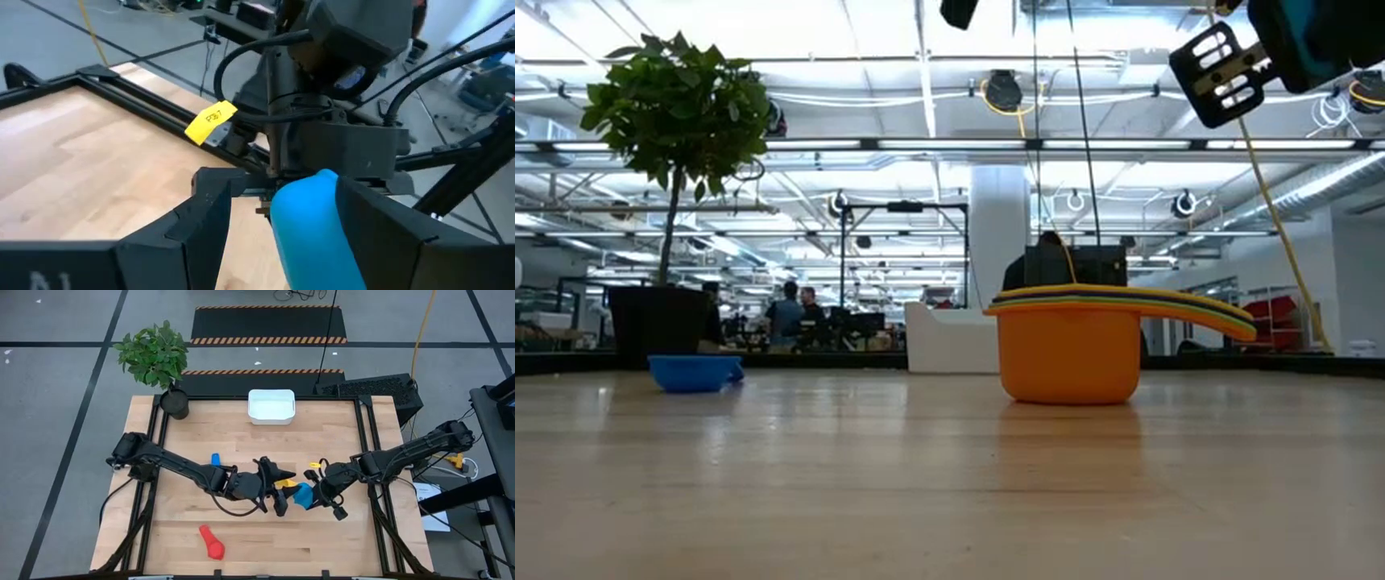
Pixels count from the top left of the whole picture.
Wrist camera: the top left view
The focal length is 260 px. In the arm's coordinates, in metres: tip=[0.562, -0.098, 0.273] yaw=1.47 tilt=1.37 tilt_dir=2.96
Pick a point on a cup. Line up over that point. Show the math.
Cup: pixel (313, 230)
Where the gripper would land: (273, 210)
Error right in the image ~ 0.016 m
Error up in the image ~ -0.009 m
Image right, in the arm's axes = (cos(yaw), sin(yaw)) = (cos(1.47), sin(1.47)) = (0.101, 0.995)
Image up, in the arm's axes = (-sin(yaw), cos(yaw)) = (-0.995, 0.101)
Move = error right * image right + error up * image up = 0.016 * (0.101, 0.995) + (-0.009) * (-0.995, 0.101) = (0.011, 0.015) m
Target = tip + move = (0.562, -0.098) + (0.011, 0.015) = (0.573, -0.083) m
Length of the move = sqrt(0.011**2 + 0.015**2) = 0.019 m
Already lined up (within 0.02 m)? 0.019 < 0.02, so yes
